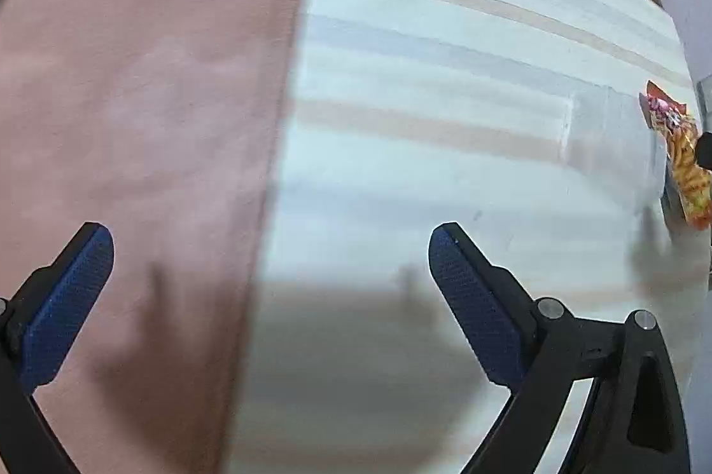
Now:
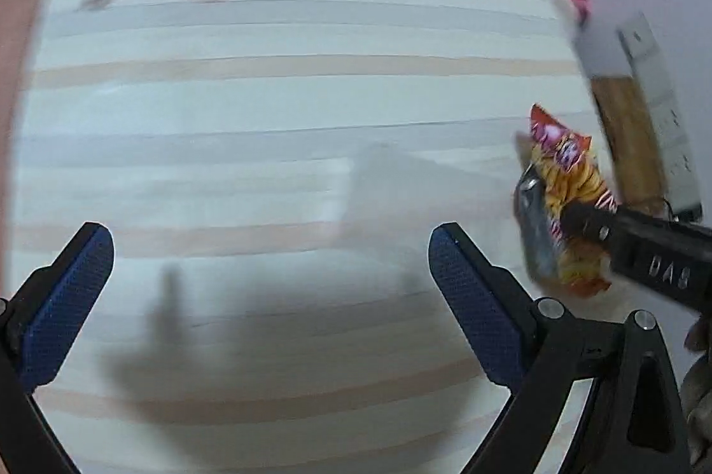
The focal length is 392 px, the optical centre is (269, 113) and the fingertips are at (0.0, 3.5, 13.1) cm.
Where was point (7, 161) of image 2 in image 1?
[290, 33]
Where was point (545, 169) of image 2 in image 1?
[660, 131]
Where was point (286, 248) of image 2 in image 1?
[539, 158]
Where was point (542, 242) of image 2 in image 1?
[669, 184]
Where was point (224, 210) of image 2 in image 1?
[499, 117]
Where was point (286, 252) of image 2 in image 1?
[540, 162]
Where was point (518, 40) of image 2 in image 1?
[656, 49]
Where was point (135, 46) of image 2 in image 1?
out of view
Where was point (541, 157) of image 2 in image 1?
[656, 121]
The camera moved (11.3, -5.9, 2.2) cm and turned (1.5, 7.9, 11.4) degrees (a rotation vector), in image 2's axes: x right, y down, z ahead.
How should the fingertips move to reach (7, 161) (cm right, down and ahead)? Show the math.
In image 1: (290, 33)
Lens distortion: too large to triangulate
Depth ≈ 17.2 cm
Right of the camera ≈ -13.8 cm
Down from the camera ≈ 2.5 cm
Offset = (right, down, depth) − fingertips = (-13.8, 2.5, 17.2) − (0.0, 3.5, 13.1) = (-13.8, -1.0, 4.1) cm
Between the fingers? no
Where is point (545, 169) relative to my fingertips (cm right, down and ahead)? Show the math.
In image 1: (660, 131)
Lens distortion: too large to triangulate
Depth ≈ 17.2 cm
Right of the camera ≈ 14.9 cm
Down from the camera ≈ 3.1 cm
Offset = (right, down, depth) − fingertips = (14.9, 3.1, 17.2) − (0.0, 3.5, 13.1) = (14.9, -0.4, 4.1) cm
Between the fingers? no
